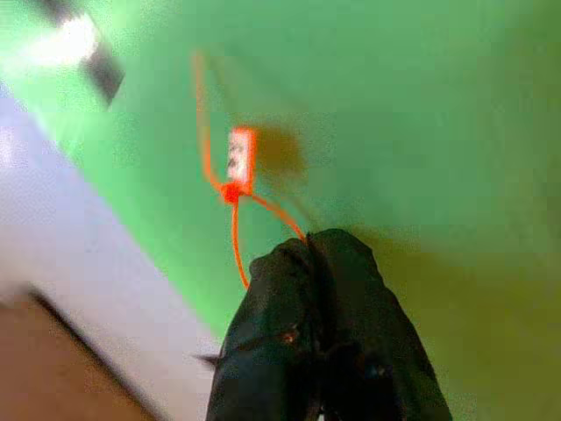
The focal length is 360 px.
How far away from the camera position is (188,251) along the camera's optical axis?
0.158 m

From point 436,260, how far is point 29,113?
0.188m

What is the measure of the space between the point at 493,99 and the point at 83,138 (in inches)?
6.05

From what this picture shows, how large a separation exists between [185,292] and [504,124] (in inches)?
6.38

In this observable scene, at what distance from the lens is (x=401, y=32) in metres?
0.067

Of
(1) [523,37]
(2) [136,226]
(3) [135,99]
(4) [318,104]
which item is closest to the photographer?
(1) [523,37]

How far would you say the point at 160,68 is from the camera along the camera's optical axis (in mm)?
104

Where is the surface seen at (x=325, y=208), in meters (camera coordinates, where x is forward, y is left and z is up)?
(0.098, -0.013, -0.001)

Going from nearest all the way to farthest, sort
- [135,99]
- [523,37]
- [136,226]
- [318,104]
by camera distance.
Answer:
[523,37] < [318,104] < [135,99] < [136,226]

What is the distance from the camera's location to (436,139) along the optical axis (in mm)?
74

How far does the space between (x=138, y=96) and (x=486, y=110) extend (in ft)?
0.331

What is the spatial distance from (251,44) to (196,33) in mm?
17

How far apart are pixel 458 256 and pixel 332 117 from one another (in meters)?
0.045

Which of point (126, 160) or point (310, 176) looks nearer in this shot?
point (310, 176)

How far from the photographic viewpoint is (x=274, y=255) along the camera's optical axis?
0.277 feet

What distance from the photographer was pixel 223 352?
2.58 inches

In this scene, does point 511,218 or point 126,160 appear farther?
point 126,160

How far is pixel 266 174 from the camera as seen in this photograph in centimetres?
10.3

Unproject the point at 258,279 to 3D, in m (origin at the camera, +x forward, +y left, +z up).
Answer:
(0.075, 0.004, -0.016)

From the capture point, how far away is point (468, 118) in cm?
6.9

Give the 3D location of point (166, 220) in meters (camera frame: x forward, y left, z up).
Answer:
(0.153, 0.049, -0.006)

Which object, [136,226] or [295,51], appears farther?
[136,226]

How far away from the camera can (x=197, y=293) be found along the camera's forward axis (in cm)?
17.8
